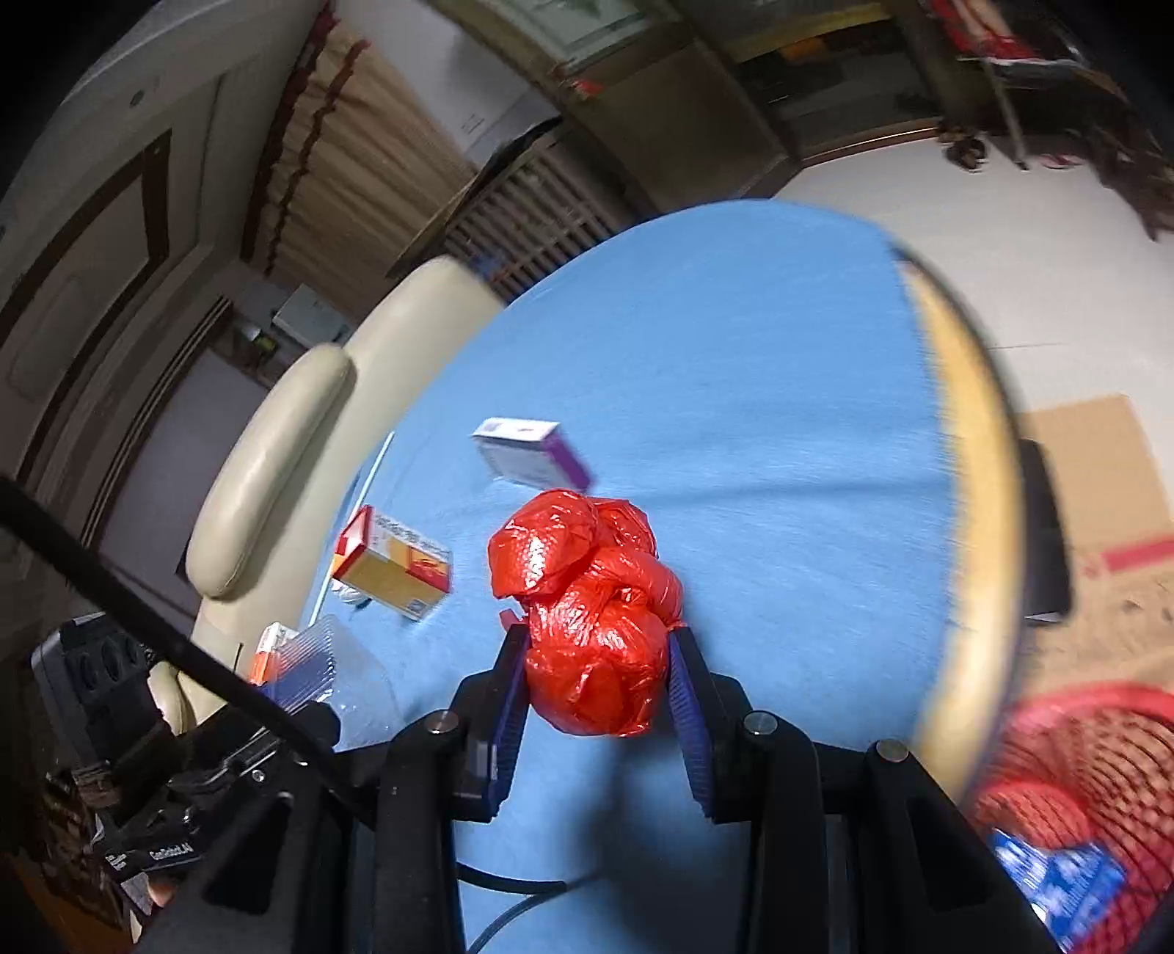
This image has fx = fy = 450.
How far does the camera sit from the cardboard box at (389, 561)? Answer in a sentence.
It's about 28.4 cm away.
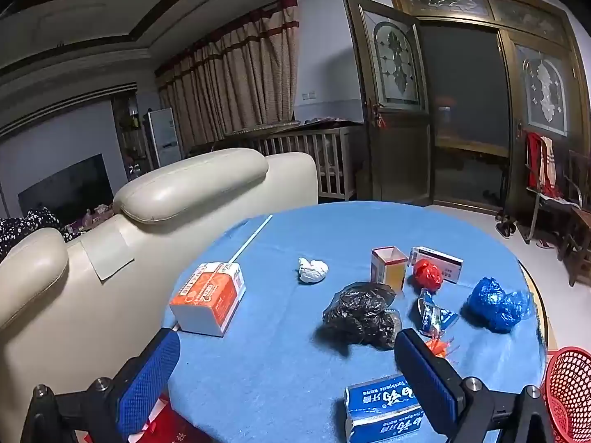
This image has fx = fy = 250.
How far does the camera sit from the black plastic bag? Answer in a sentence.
It's about 36.7 cm away.
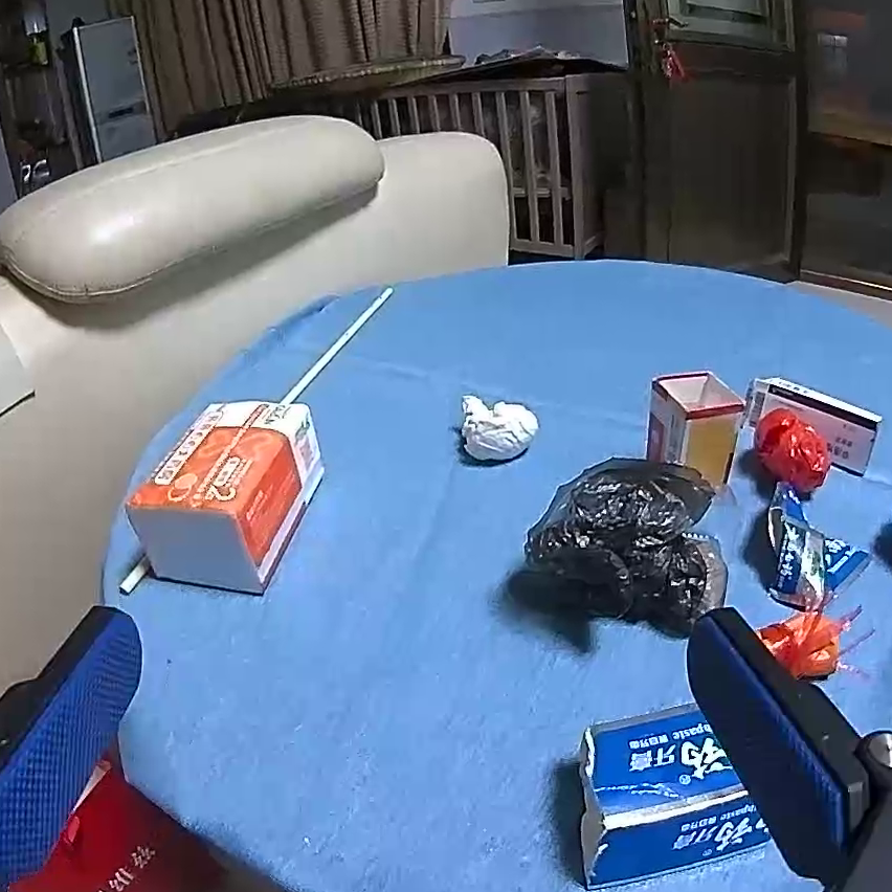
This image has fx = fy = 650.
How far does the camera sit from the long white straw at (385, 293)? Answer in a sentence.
It's about 90.5 cm away.
